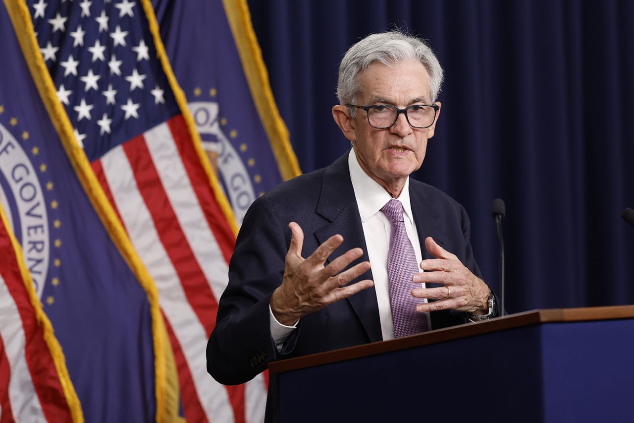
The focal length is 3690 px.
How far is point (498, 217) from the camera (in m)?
6.368
